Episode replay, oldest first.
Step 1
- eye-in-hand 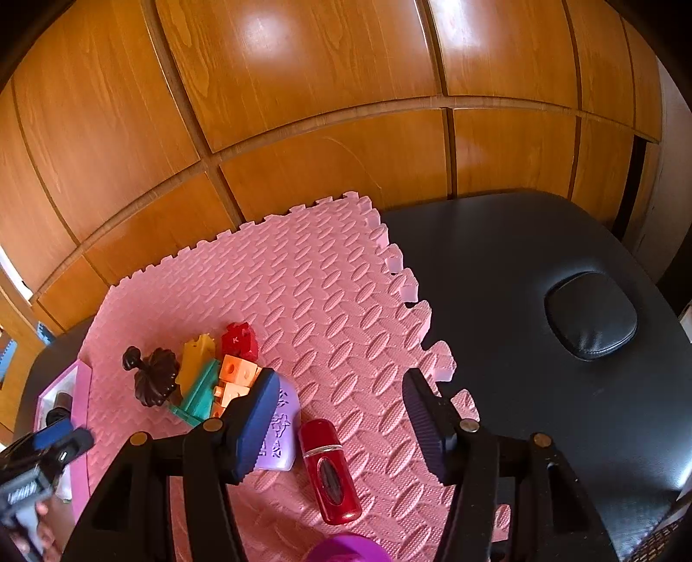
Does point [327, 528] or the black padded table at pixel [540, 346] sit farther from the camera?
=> the black padded table at pixel [540, 346]
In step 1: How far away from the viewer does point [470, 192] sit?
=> about 42.9 cm
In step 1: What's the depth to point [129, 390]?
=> about 23.5 cm
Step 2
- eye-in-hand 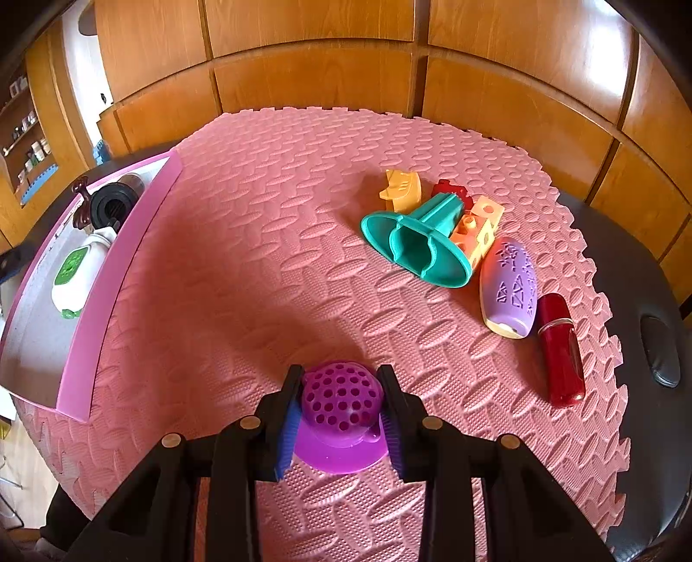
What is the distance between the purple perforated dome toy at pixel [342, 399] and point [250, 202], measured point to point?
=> about 18.7 cm
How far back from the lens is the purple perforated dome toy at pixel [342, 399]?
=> about 9.4 cm
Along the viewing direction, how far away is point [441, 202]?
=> about 15.5 cm
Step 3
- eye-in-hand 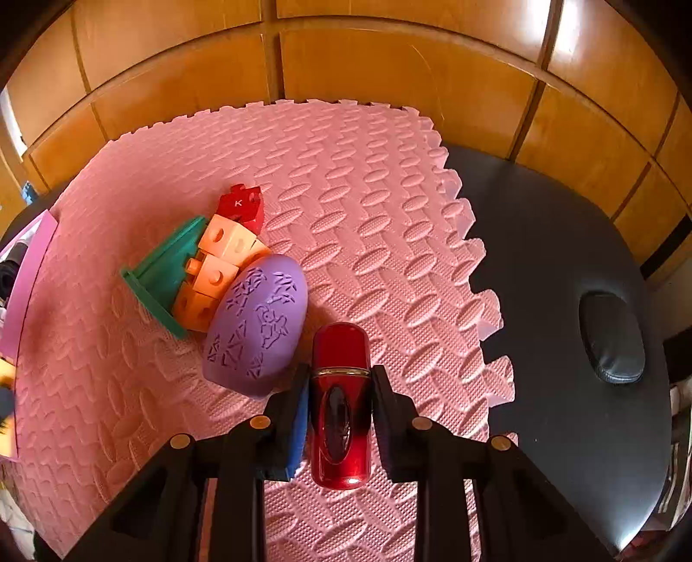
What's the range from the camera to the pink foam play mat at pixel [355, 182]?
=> about 20.0 cm
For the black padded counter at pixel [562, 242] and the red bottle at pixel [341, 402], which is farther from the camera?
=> the black padded counter
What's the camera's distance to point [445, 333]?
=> about 14.1 cm
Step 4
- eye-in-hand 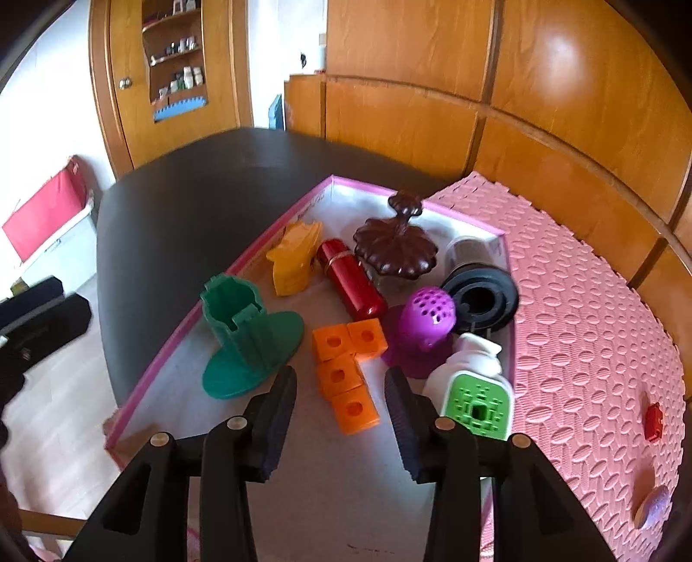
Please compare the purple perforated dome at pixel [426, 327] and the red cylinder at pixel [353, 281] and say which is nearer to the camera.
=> the purple perforated dome
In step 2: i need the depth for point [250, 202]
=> about 21.1 cm
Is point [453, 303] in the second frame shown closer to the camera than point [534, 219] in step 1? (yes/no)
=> yes
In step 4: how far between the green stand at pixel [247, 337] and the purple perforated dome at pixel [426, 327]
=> about 9.3 cm
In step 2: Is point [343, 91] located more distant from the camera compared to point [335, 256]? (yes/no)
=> yes
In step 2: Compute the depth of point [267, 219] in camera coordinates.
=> about 19.8 cm
